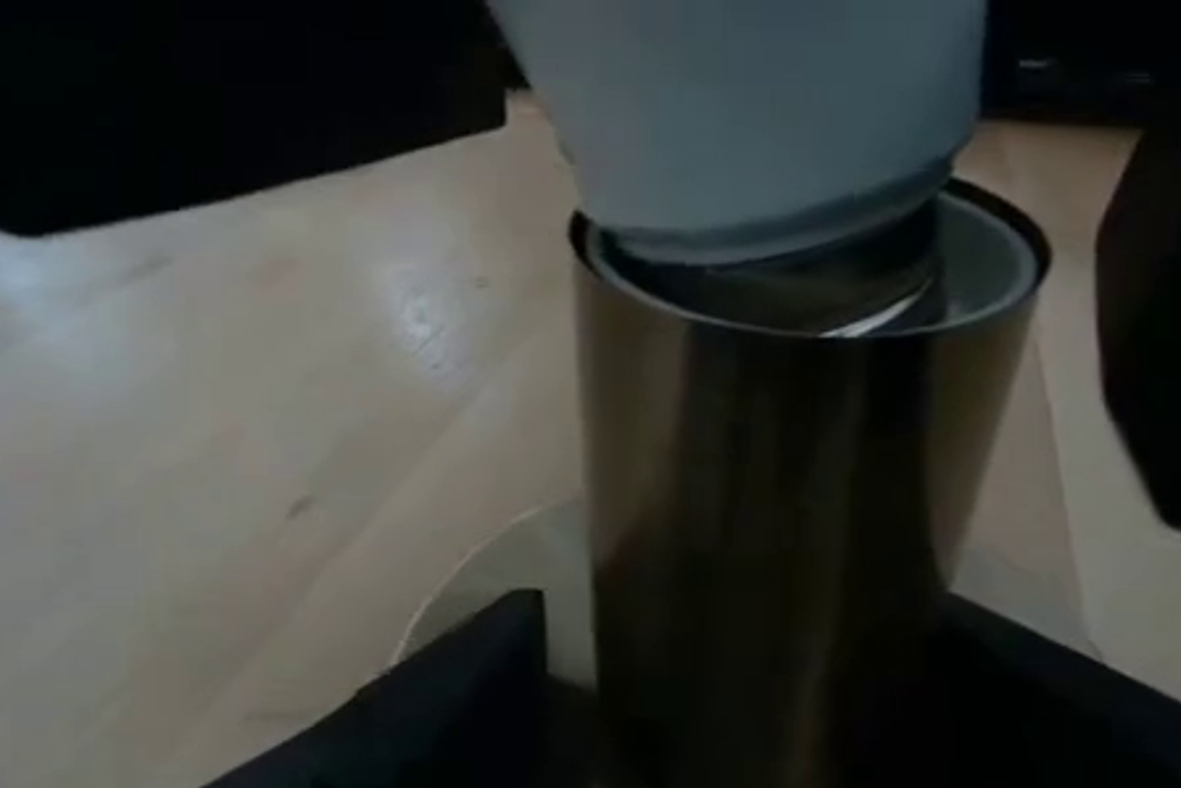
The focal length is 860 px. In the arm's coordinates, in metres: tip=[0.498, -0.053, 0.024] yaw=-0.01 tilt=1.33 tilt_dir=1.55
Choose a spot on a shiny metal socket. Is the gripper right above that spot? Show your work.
Shiny metal socket: at (802, 502)
Going straight down, the gripper lands at: (714, 746)
Gap right in the image ≈ 0.002 m
Gap up in the image ≈ -0.019 m, after correcting for the viewing angle (in raw pixels, the point is above the landing spot)
Image right, in the arm's axes = (cos(yaw), sin(yaw)) = (cos(-0.01), sin(-0.01)) = (1.000, -0.010)
Image up, in the arm's axes = (-sin(yaw), cos(yaw)) = (0.010, 1.000)
Move = gap right × image right + gap up × image up = 0.002 × (1.000, -0.010) + (-0.019) × (0.010, 1.000) = (0.002, -0.019) m
Target = tip + move = (0.498, -0.053) + (0.002, -0.019) = (0.500, -0.072) m
Length of the move = √(0.002² + (-0.019)²) = 0.019 m
Lined up (within 0.02 m)? 0.019 < 0.02, so yes
